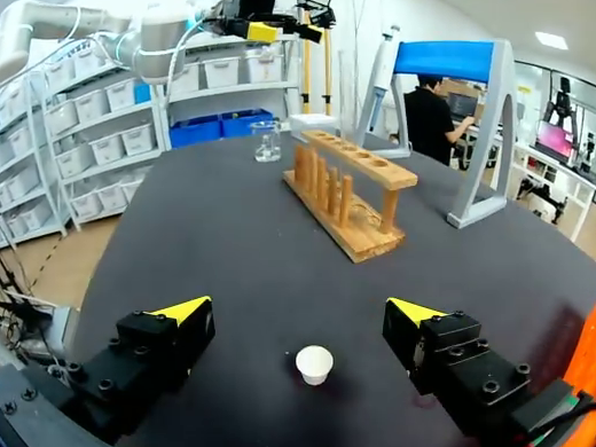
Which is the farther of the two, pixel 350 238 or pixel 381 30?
pixel 381 30

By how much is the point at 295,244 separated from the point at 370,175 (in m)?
0.111

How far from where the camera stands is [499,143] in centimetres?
121.2

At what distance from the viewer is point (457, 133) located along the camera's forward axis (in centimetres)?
141.4

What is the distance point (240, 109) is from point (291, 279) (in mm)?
2382

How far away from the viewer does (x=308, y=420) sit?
0.372 feet

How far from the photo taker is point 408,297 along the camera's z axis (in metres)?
0.194

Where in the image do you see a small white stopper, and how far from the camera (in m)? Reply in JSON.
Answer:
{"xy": [313, 363], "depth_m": 0.128}

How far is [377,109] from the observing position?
0.414 metres

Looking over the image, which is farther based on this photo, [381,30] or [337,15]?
[381,30]

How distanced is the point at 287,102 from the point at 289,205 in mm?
2228

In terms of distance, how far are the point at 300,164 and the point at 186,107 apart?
2230 millimetres

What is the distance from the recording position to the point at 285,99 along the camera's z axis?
2.217 meters

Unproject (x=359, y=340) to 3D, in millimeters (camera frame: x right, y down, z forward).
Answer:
(46, 89, 163)

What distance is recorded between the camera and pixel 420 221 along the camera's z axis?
29.7 cm

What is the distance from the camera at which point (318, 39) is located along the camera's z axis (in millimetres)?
290

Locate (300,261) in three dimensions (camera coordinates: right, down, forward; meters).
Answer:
(0.003, 0.039, 0.245)

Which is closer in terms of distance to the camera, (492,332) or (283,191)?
(492,332)
